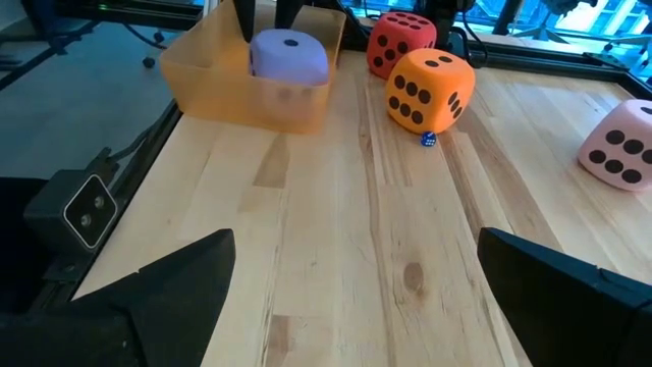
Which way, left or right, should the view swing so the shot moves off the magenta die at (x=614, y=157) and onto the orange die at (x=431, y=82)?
left
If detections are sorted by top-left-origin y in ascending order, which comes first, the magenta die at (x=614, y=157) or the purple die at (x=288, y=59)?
the purple die
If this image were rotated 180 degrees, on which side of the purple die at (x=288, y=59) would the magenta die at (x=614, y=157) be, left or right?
left
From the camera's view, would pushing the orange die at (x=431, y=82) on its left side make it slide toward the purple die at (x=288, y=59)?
no
